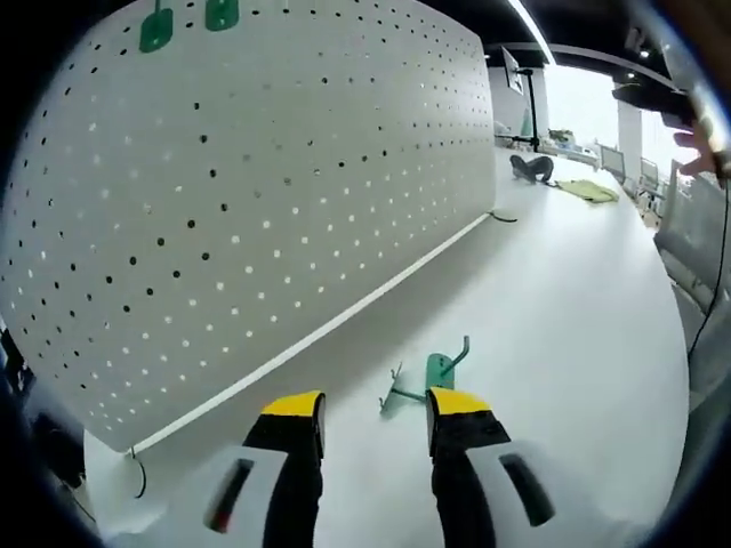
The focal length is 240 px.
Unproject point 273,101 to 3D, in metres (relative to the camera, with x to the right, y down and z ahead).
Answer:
(-0.070, -0.127, 0.127)

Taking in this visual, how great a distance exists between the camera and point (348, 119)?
0.172m

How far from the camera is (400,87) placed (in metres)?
0.189

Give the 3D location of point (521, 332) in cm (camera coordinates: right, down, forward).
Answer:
(14.4, 5.1, 19.6)

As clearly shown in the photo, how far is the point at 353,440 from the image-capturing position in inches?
5.79

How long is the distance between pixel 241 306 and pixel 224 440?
0.122 m

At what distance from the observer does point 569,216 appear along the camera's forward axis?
389 millimetres

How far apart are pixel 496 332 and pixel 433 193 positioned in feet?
0.599

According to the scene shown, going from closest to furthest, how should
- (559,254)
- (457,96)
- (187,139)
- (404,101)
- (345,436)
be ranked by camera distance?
(187,139) → (345,436) → (404,101) → (457,96) → (559,254)

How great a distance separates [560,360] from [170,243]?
1.054 ft

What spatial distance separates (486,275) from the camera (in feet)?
0.910

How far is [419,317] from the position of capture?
9.46 inches

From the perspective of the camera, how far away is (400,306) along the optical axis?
258 mm

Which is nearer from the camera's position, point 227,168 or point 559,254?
point 227,168

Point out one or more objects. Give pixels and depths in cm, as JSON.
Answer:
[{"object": "white table", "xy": [572, 296], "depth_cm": 21.5}, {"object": "tall white perforated pegboard panel", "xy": [263, 172], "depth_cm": 14.7}]

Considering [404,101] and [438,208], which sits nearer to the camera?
[404,101]

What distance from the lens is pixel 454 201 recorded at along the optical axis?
32.2cm

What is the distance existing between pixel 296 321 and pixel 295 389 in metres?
0.063
